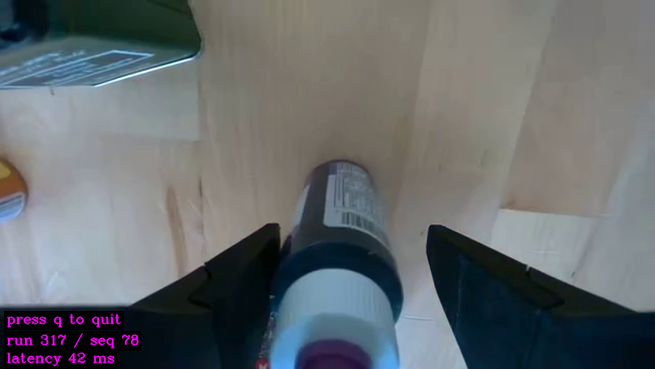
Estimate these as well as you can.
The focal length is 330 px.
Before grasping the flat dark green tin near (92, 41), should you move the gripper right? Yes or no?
No
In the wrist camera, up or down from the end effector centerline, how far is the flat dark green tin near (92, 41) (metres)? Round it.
About 0.06 m up.
